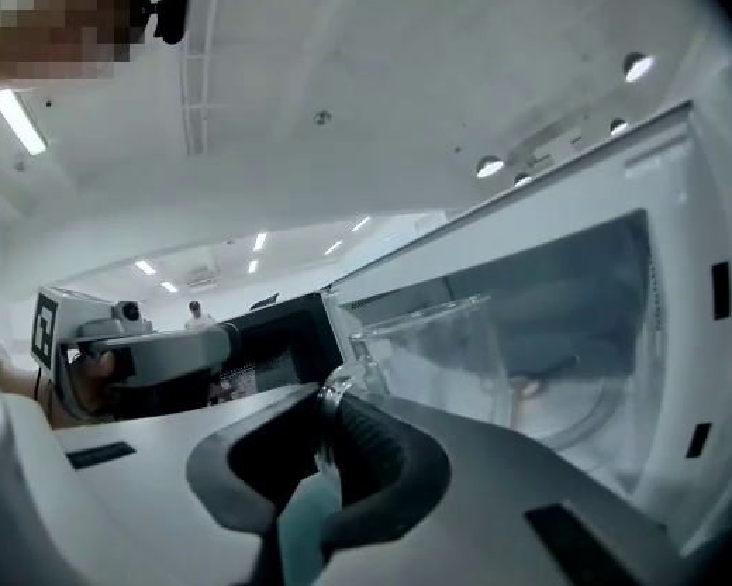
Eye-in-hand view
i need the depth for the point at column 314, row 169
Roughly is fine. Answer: About 9 feet.
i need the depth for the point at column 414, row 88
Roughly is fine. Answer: About 7 feet.
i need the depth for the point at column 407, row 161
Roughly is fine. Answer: About 12 feet.
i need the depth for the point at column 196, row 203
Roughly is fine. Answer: About 6 feet.
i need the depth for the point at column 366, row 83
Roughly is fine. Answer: About 7 feet.
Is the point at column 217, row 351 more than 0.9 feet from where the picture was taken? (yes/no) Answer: No.
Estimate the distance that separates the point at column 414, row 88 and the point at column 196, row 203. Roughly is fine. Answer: About 11 feet.
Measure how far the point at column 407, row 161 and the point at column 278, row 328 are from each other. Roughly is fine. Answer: About 14 feet.
